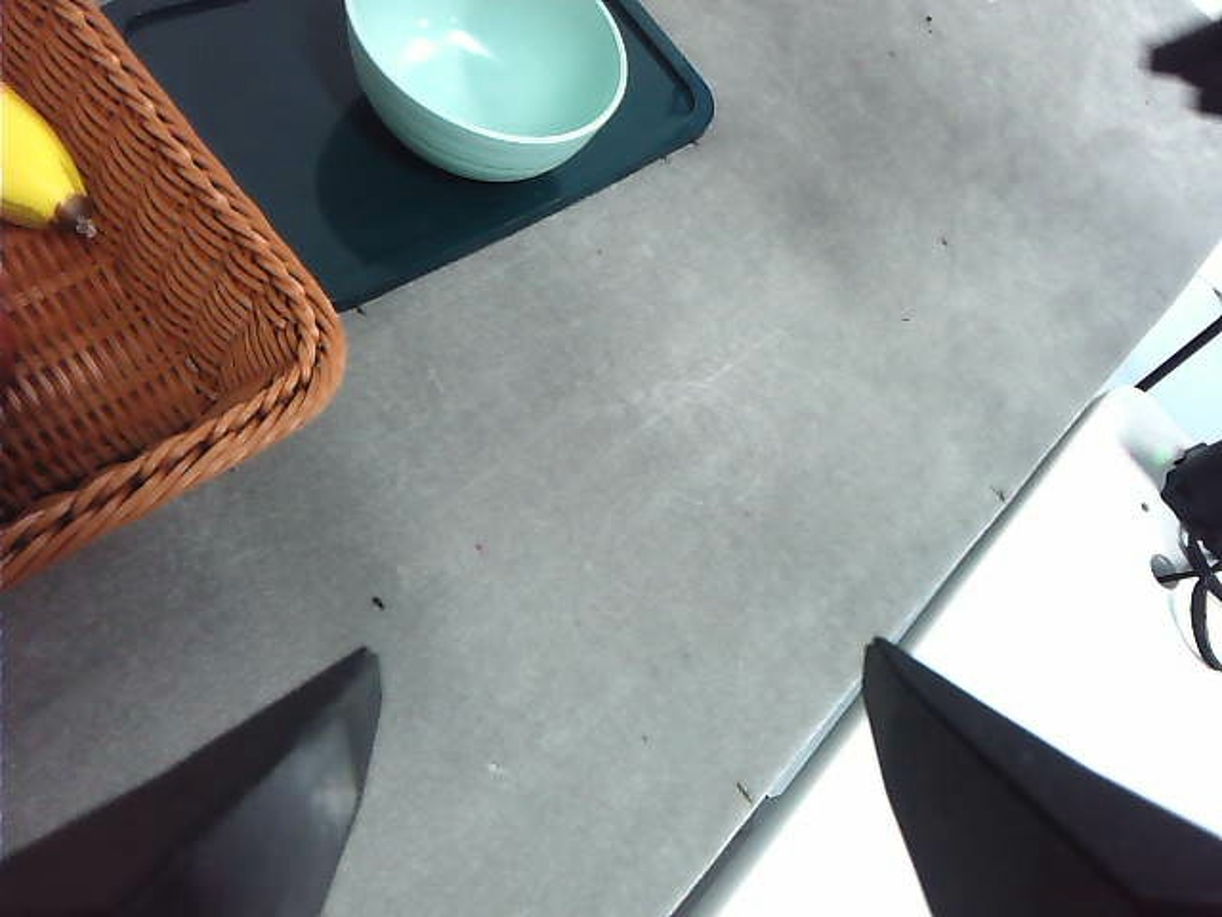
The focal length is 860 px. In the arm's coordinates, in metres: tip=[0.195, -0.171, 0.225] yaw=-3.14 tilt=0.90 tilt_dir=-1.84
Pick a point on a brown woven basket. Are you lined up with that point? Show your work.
Brown woven basket: pixel (180, 339)
Where the gripper would land if lowered vertically: (435, 820)
Offset right in the image ≈ -0.110 m
Offset up in the image ≈ 0.153 m
Image right, in the arm's axes = (cos(yaw), sin(yaw)) = (cos(-3.14), sin(-3.14)) = (-1.000, -0.002)
Image up, in the arm's axes = (-sin(yaw), cos(yaw)) = (0.002, -1.000)
Move = offset right × image right + offset up × image up = -0.110 × (-1.000, -0.002) + 0.153 × (0.002, -1.000) = (0.110, -0.153) m
Target = tip + move = (0.195, -0.171) + (0.110, -0.153) = (0.305, -0.324) m
Distance to move = √(0.110² + (-0.153)²) = 0.188 m
Lined up (within 0.02 m)? 0.188 ≥ 0.02, so no
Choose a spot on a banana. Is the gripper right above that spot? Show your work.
Banana: pixel (41, 176)
Where the gripper would land if lowered vertically: (435, 820)
Offset right in the image ≈ -0.154 m
Offset up in the image ≈ 0.180 m
Image right, in the arm's axes = (cos(yaw), sin(yaw)) = (cos(-3.14), sin(-3.14)) = (-1.000, -0.002)
Image up, in the arm's axes = (-sin(yaw), cos(yaw)) = (0.002, -1.000)
Move = offset right × image right + offset up × image up = -0.154 × (-1.000, -0.002) + 0.180 × (0.002, -1.000) = (0.154, -0.180) m
Target = tip + move = (0.195, -0.171) + (0.154, -0.180) = (0.349, -0.351) m
Distance to move = √(0.154² + (-0.180)²) = 0.237 m
Lined up (within 0.02 m)? 0.237 ≥ 0.02, so no
